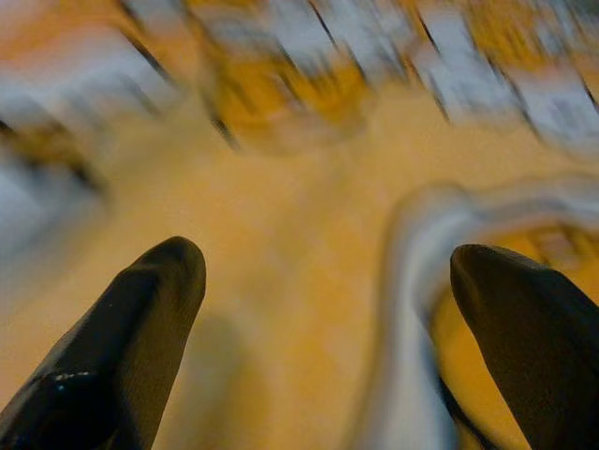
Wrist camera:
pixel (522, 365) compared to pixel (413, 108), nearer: Pixel (522, 365).
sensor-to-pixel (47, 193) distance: 15.7 centimeters.
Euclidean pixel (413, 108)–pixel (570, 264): 15.4 centimeters.
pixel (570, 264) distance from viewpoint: 19.5 centimeters.
